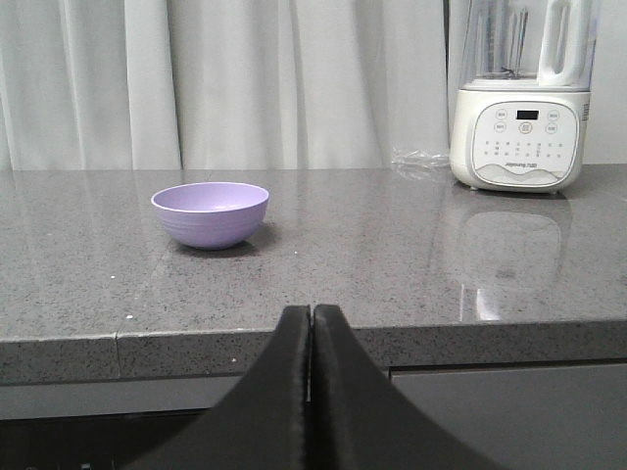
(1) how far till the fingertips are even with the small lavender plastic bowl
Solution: 37.6 centimeters
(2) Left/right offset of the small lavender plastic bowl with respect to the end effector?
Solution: 10.6 centimeters to the left
